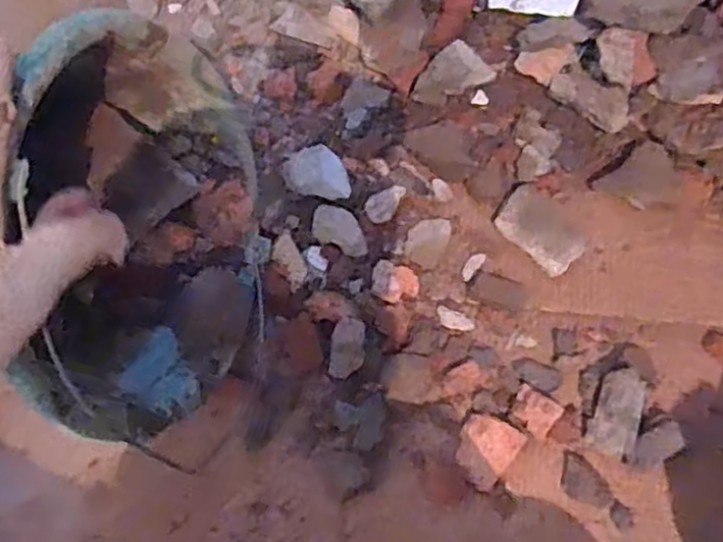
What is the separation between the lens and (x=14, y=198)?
336mm

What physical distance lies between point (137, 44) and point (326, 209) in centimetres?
19.5

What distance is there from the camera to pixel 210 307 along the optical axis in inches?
21.47

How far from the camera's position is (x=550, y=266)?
0.571 m

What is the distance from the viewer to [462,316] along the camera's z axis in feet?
1.868

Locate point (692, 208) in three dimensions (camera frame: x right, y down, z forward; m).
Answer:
(0.279, -0.055, 0.577)

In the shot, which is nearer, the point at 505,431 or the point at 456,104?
the point at 505,431

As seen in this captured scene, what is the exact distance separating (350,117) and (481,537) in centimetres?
36.0

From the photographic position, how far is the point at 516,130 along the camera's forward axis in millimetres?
597

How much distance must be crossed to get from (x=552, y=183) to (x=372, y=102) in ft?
0.570

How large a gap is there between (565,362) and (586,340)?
2.8 centimetres

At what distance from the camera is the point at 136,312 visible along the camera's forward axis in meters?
0.533

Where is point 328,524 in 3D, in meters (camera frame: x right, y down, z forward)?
(-0.026, 0.191, 0.538)

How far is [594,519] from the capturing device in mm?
542

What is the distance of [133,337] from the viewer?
1.726 feet

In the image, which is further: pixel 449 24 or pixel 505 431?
pixel 449 24

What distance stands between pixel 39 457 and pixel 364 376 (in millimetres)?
261

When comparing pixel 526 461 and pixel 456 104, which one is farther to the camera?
pixel 456 104

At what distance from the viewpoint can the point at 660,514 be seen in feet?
1.766

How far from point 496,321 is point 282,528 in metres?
0.235

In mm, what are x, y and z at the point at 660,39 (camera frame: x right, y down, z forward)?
(221, -173, 497)
